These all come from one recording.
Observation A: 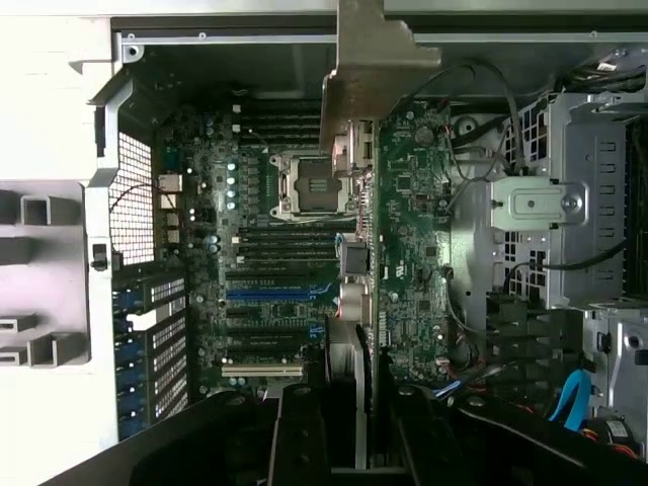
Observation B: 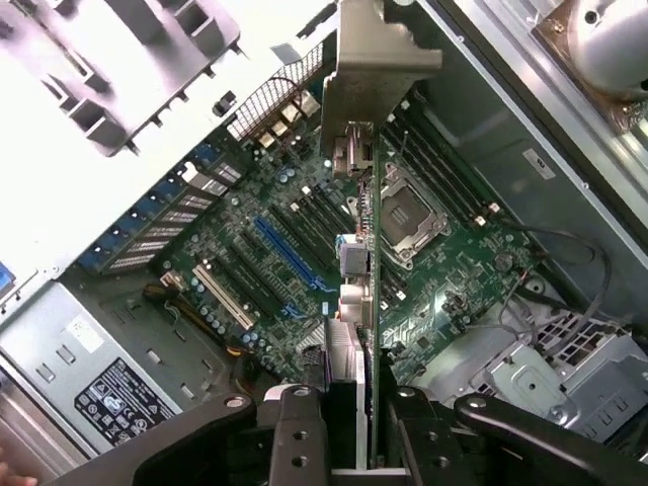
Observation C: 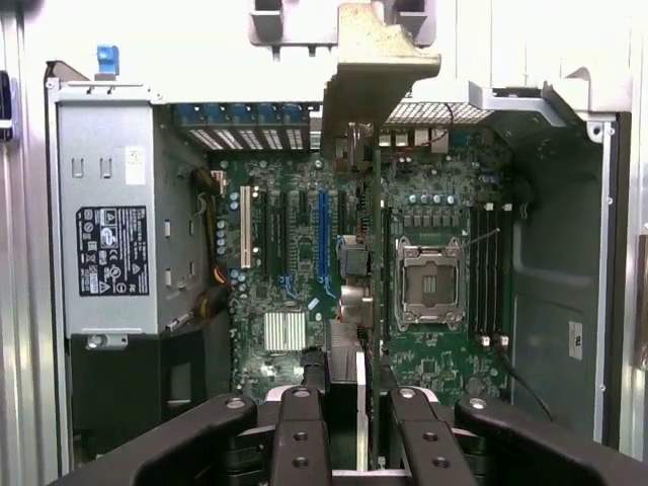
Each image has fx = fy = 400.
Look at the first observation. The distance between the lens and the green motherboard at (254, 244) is 43 cm.
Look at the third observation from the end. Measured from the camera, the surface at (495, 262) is 45 cm away.
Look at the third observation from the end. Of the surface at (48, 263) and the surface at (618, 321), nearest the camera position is the surface at (618, 321).
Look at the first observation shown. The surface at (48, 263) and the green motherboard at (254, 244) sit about 24 cm from each other.
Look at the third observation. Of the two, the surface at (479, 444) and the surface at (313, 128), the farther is the surface at (313, 128).
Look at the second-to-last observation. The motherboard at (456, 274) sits 43 cm from the camera.
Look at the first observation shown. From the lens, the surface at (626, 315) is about 32 cm away.
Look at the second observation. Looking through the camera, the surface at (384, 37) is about 9 cm away.
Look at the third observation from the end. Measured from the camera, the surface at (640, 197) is 35 cm away.
